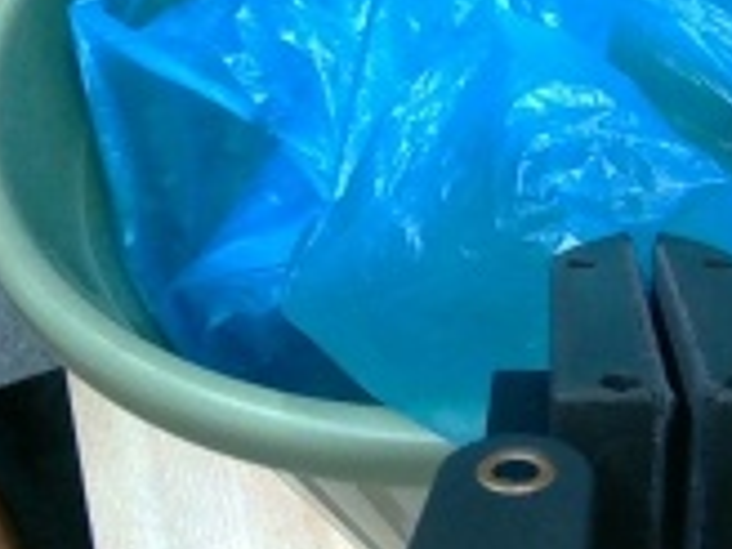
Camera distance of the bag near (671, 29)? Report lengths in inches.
Approx. 6.1 inches

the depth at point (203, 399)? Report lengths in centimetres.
Approx. 15.2 centimetres

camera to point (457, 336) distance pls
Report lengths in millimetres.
Approx. 136 millimetres

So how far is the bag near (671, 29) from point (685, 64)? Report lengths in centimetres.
Approx. 0.7 centimetres

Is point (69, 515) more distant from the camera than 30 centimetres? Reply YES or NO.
YES

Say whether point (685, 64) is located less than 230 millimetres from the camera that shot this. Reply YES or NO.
YES

